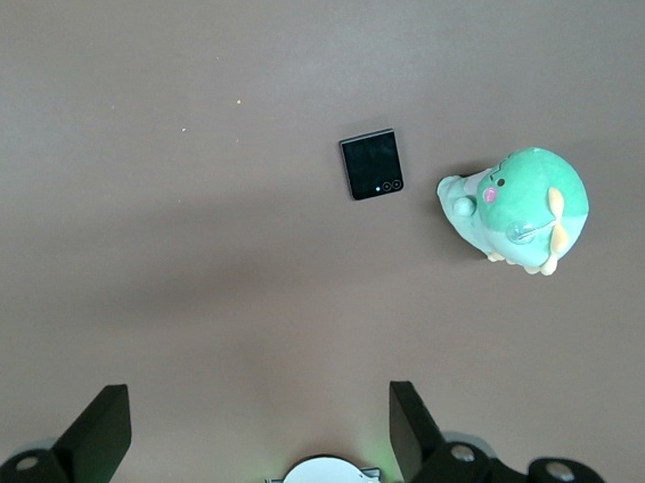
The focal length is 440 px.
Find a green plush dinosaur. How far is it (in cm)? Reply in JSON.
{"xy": [514, 207], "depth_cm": 43.8}
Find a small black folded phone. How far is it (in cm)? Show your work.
Location: (372, 163)
Opposite edges: (366, 134), (379, 194)
Apparent span = sqrt((379 - 366)^2 + (194 - 134)^2) = 61 px
True span ≈ 8.2 cm
Depth = focal length * true span / apparent span = 440 * 8.2 / 61 = 59.1 cm
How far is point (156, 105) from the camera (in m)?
0.581
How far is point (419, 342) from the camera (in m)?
0.656
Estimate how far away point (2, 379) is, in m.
0.687
